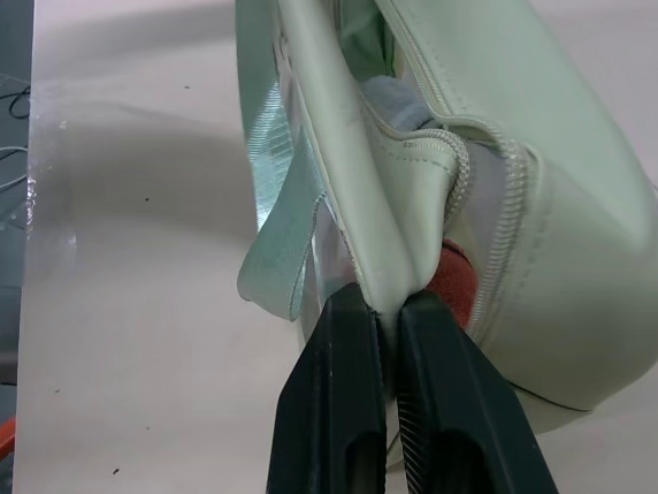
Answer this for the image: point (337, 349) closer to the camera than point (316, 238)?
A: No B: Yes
B
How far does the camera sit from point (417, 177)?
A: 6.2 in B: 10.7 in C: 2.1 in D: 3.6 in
D
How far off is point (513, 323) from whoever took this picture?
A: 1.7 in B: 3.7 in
B
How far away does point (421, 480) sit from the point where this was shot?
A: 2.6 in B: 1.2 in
A
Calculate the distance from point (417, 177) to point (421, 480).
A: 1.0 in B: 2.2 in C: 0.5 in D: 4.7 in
B
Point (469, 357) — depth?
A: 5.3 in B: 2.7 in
B
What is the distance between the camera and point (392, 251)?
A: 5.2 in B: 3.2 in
B
